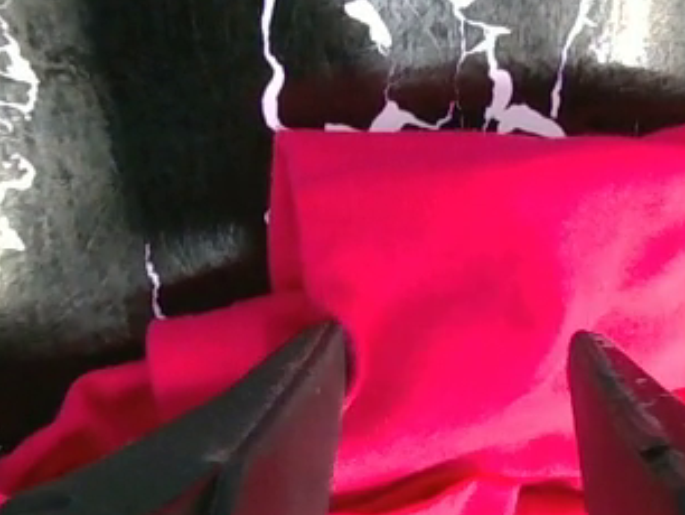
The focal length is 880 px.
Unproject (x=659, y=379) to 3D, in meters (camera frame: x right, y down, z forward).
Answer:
(0.066, 0.026, 0.176)

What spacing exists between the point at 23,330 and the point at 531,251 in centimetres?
9.5

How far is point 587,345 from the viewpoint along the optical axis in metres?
0.13

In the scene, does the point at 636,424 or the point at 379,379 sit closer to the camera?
the point at 636,424

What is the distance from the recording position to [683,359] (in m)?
0.17

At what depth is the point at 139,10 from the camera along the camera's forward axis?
0.482 feet

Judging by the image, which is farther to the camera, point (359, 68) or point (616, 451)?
point (359, 68)

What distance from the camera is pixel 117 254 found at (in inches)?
6.59

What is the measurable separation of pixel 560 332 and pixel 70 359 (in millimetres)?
93

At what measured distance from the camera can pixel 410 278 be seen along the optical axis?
0.489 feet

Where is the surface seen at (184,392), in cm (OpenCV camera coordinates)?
(-2.8, 2.4, 16.3)

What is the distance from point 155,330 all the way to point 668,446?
10.4 cm

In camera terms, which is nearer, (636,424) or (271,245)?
(636,424)

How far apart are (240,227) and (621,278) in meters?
0.07

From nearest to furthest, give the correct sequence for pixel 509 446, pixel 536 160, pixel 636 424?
1. pixel 636 424
2. pixel 536 160
3. pixel 509 446

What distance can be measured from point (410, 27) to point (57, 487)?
0.346ft

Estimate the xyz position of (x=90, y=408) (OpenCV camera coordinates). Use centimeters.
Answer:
(-4.5, 2.7, 16.7)

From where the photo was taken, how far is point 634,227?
0.15m

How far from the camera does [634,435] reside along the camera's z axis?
0.09 meters

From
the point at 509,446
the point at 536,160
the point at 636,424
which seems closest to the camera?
the point at 636,424

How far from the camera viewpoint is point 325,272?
14.9 centimetres

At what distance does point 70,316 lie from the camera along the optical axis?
171mm

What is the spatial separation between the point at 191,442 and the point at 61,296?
8.4cm
